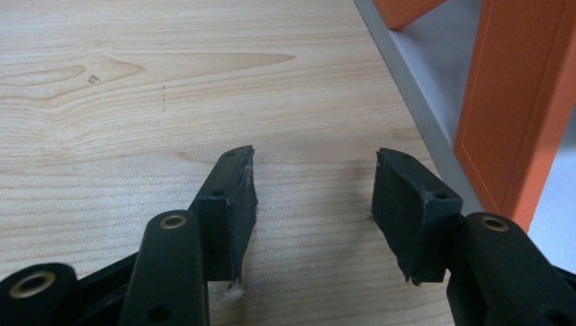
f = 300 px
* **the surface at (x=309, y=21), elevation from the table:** 0 cm
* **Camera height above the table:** 10 cm
